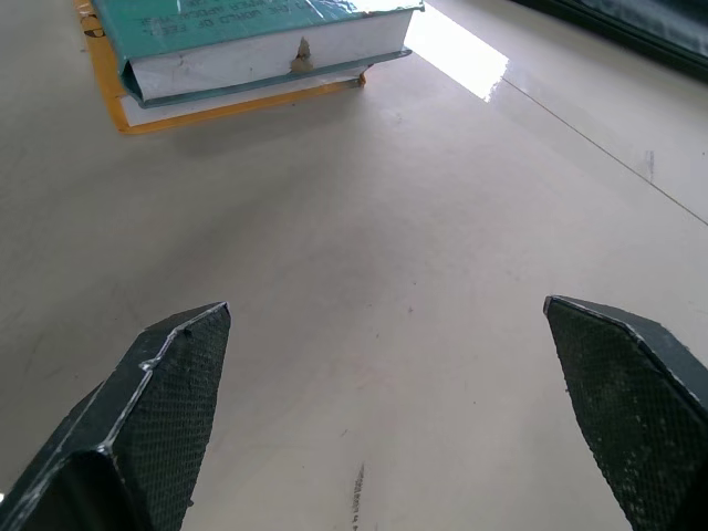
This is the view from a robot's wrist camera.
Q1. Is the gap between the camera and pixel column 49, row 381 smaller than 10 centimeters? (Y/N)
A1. N

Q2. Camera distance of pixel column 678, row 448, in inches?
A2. Pixel column 678, row 448 sits about 2.4 inches away.

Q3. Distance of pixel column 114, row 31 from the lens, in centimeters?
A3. Looks like 19.0 centimeters.

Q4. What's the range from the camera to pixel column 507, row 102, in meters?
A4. I'd say 0.291 meters.

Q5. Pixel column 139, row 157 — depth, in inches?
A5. Depth: 8.6 inches.

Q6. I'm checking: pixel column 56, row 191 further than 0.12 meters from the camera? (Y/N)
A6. Y

